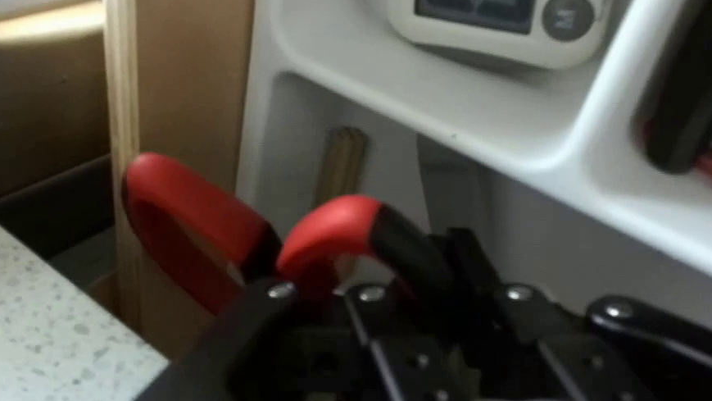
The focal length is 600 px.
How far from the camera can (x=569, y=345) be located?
10.4 centimetres

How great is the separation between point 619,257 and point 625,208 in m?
0.051

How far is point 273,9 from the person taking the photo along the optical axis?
0.565ft

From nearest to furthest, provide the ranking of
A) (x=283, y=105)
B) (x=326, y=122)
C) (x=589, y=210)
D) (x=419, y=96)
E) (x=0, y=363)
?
(x=0, y=363), (x=589, y=210), (x=419, y=96), (x=283, y=105), (x=326, y=122)

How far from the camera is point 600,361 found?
0.328 ft

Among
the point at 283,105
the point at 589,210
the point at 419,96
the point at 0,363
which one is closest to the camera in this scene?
the point at 0,363

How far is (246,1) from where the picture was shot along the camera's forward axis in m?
0.174

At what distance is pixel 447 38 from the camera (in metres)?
0.177

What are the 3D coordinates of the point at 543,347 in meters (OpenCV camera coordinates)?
(0.032, 0.025, 0.104)

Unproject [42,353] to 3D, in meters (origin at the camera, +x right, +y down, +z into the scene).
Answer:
(-0.070, 0.034, 0.131)

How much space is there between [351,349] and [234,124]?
10.4 centimetres

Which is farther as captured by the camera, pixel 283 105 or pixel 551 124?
pixel 283 105

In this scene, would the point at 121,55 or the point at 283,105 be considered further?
the point at 283,105

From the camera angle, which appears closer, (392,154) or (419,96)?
(419,96)

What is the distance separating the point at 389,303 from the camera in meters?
0.131

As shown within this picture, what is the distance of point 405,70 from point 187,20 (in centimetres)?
6.3

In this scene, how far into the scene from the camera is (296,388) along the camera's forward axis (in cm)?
10.2

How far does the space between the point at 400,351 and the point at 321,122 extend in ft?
0.417

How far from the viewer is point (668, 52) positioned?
0.454ft

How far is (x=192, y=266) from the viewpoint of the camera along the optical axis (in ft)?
0.601

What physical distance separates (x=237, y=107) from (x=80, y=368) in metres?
0.095

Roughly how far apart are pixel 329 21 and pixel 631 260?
0.118 metres

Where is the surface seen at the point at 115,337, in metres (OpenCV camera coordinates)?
(-0.057, 0.032, 0.139)
